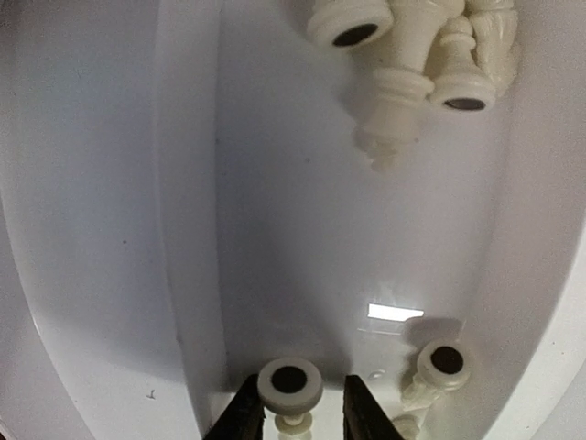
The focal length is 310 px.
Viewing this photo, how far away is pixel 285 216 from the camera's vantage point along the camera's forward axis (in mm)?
75

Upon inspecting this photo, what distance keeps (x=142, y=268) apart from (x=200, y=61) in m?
0.06

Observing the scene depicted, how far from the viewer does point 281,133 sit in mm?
68

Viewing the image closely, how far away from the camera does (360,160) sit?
7.1cm

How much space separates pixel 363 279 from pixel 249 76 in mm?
59

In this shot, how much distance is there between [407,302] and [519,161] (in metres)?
0.05

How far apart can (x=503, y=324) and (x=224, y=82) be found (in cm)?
9.7

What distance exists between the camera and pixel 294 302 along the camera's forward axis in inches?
3.28

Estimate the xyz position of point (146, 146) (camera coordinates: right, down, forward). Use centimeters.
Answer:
(-3.8, -2.0, 6.8)

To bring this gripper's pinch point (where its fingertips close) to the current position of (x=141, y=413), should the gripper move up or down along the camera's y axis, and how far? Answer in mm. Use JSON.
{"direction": "down", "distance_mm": 23}

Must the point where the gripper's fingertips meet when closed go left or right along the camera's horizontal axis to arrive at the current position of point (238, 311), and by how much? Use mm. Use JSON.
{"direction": "left", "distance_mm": 19}

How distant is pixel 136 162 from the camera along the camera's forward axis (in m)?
0.07

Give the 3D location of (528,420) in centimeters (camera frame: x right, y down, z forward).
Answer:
(13.0, 11.0, 12.0)

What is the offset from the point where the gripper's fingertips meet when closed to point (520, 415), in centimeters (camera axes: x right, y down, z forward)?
(11.7, 4.8, 2.4)

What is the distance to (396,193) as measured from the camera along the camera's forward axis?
0.07 metres

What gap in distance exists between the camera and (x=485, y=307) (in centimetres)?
8.1

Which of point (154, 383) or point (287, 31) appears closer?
point (287, 31)

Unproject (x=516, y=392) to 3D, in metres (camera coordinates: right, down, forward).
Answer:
(0.102, 0.078, 0.108)

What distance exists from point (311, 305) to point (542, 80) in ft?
0.28

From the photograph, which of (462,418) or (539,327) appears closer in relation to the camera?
(539,327)

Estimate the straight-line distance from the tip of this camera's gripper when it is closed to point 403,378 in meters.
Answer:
0.04

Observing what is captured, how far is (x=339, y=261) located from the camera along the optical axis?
80 millimetres

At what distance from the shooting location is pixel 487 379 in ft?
0.24
